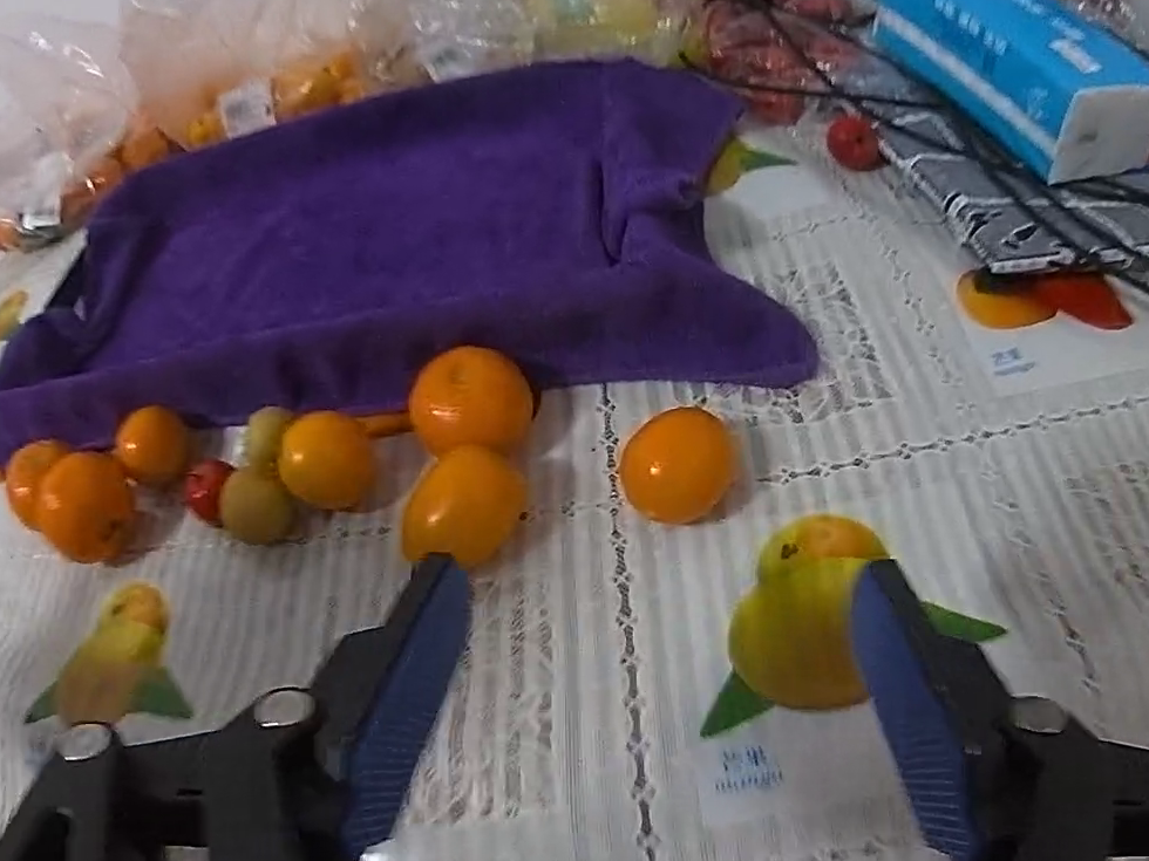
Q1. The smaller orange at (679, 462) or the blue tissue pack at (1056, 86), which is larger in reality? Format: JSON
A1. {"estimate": "blue tissue pack"}

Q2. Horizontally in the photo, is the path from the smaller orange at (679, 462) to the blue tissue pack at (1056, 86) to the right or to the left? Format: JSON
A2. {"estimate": "right"}

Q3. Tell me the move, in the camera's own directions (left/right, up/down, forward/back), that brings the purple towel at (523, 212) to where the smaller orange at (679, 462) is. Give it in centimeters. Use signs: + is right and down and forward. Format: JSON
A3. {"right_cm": 6.9, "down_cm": 10.2, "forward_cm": -12.3}

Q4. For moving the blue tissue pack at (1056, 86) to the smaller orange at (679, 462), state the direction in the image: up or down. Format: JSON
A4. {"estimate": "down"}

